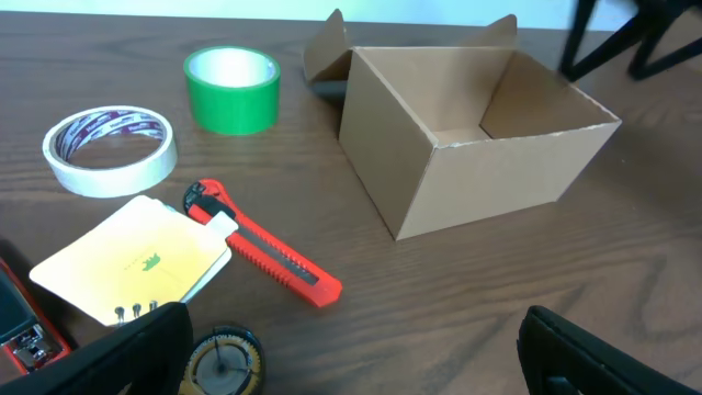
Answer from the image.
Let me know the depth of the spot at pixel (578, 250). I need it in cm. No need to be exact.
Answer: 35 cm
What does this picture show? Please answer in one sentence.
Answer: It shows a wooden-looking table with an open cardboard box, two rolls of tape, a red utility knife, a yellow notepad and a few other small items, with dark gripper fingers at the bottom edge.
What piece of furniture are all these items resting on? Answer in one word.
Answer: Table
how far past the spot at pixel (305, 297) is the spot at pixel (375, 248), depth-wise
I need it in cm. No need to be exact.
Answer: 6 cm
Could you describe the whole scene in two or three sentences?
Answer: An open, empty-looking cardboard box sits on a dark brown wood-grain table. To its left are a green roll of tape, a white roll of tape, a red utility knife, a yellow notepad with rings, a round compass-like object and part of a red and dark object. Black gripper fingers reach in from the bottom, and a black frame-like object is at the top right.
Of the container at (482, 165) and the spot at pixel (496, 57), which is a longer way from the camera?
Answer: the spot at pixel (496, 57)
